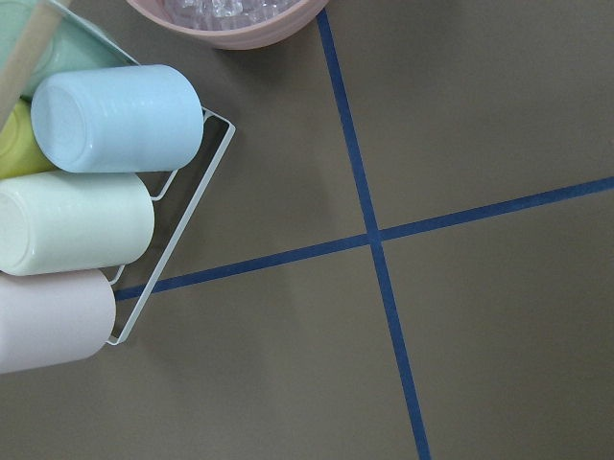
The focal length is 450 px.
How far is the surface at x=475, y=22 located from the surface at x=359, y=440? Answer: around 37.1cm
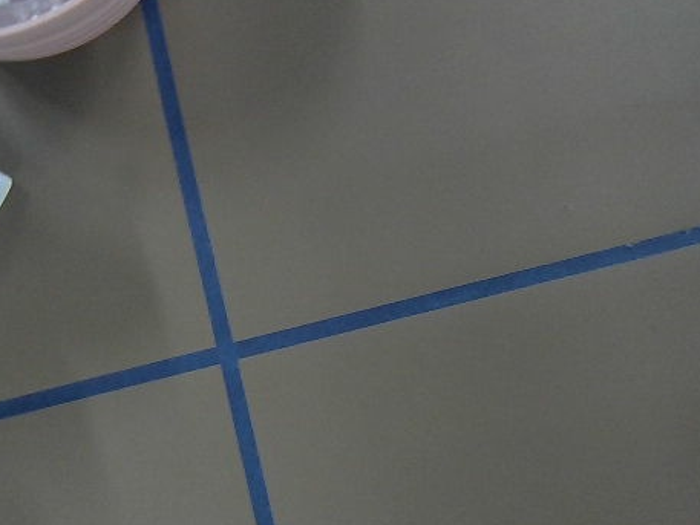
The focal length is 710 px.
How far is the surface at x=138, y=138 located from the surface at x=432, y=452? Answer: around 24.4cm
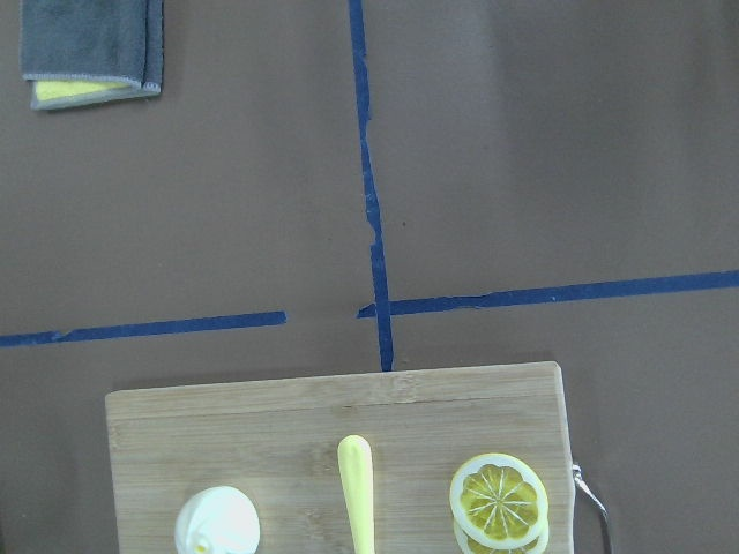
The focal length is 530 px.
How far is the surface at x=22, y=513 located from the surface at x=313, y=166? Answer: around 37.8cm
